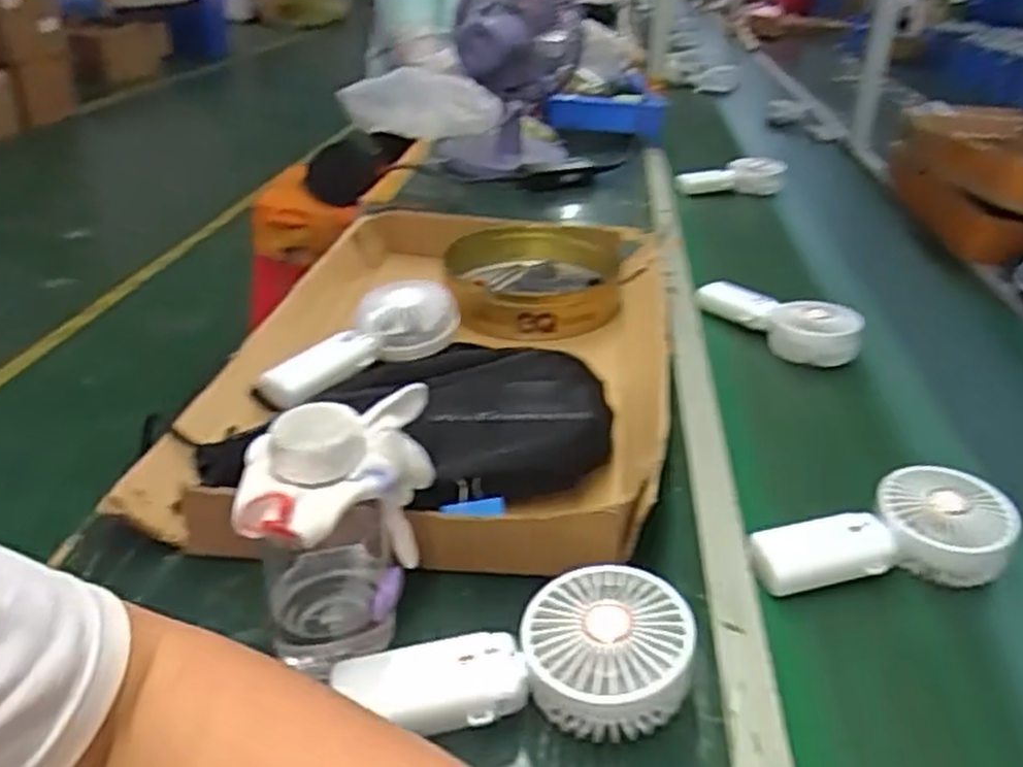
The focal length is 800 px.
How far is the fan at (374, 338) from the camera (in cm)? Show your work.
Edges: (252, 389), (459, 311)
Real size ≈ 19.3 cm
Apparent size = √((459 − 252)² + (389 − 311)²) = 221 px
Depth = focal length × real size ÷ apparent size = 800 × 19.3 ÷ 221 = 69.9 cm
